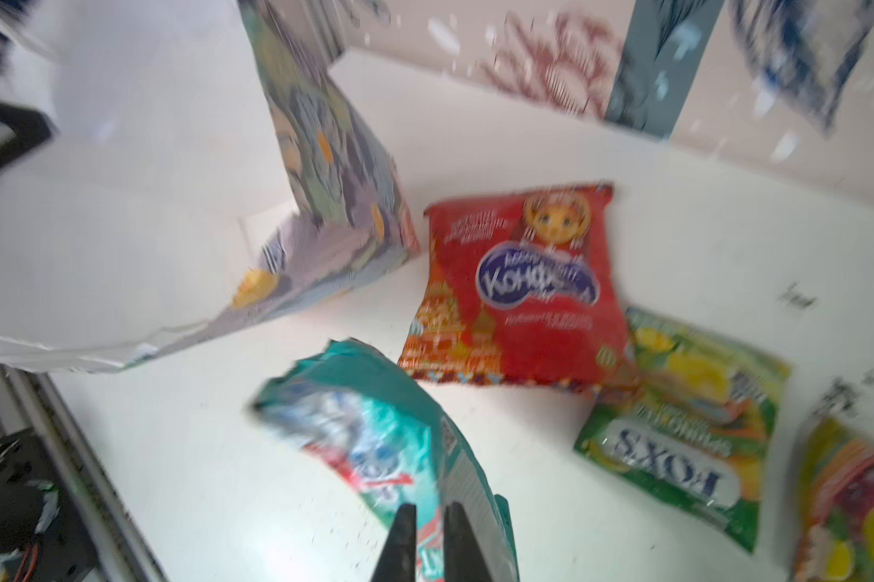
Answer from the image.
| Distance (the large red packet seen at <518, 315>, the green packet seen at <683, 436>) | 16.0 cm |
